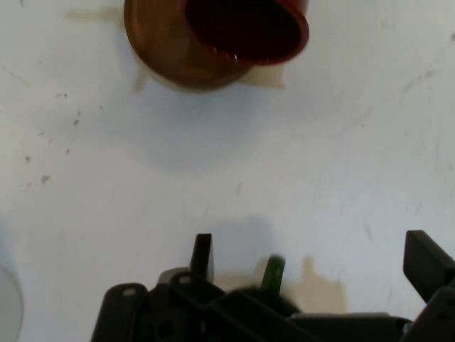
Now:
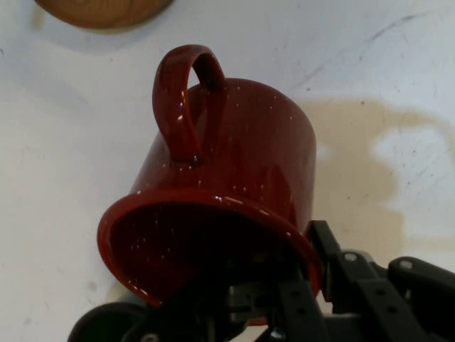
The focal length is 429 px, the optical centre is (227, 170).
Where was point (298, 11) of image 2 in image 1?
[351, 66]
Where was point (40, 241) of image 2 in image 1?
[132, 262]
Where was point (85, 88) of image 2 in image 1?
[181, 127]
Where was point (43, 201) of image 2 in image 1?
[137, 225]
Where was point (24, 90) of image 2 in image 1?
[125, 132]
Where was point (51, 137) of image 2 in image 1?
[148, 168]
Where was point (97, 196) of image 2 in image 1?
[188, 215]
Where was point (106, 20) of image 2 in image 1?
[202, 75]
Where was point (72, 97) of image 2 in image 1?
[169, 134]
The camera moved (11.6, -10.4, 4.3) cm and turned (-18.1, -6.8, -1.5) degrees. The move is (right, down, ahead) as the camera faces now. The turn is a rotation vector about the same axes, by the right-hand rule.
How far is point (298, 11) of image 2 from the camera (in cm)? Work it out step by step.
In image 1: (351, 66)
Lens distortion: small
Without the rotation = (351, 66) rotated by (18.1, 6.8, 1.5) degrees = (437, -100)
Disparity in x = 437 − 298 = 139 px
Pixels from centre = 437 − 227 = 210 px
Depth = (focal length × move right − pixels from centre × move ahead) ÷ disparity = (429 × 11.6 − 210 × 4.3) ÷ 139 = (4976.4 − 903) ÷ 139 = 4073.4 ÷ 139 = 29.3 cm
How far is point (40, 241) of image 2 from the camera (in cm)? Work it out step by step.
In image 1: (132, 262)
Lens distortion: small
Without the rotation = (132, 262) rotated by (18.1, 6.8, 1.5) degrees = (185, 123)
Disparity in x = 185 − 40 = 145 px
Pixels from centre = 185 − 227 = -42 px
Depth = (focal length × move right − pixels from centre × move ahead) ÷ disparity = (429 × 11.6 − (-42) × 4.3) ÷ 145 = (4976.4 − (-180.6)) ÷ 145 = 5157 ÷ 145 = 35.6 cm
